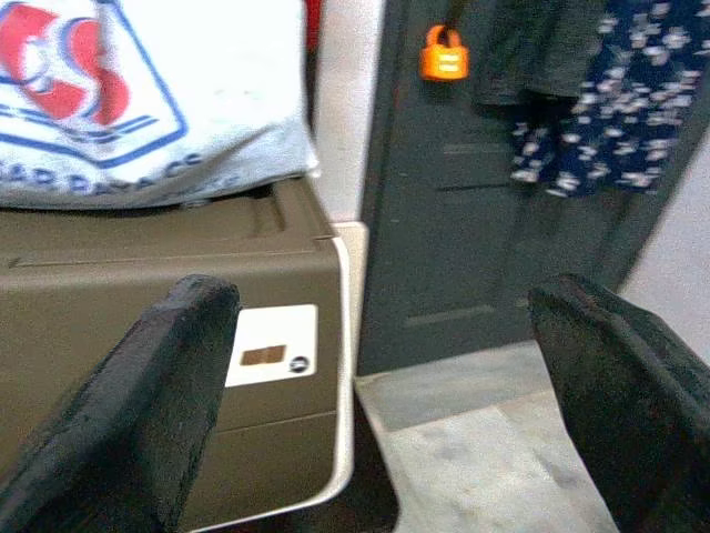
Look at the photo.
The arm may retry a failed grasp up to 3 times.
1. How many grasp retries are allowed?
Up to 3 retries
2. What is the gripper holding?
The gripper isn't holding anything.
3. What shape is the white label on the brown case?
Rectangular, with rounded corners
4. Check if the spot at pixel 389,187 is closer to camera than the orange padlock near 443,54. Answer yes or no.
No.
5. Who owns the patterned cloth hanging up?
Can't tell from the photo
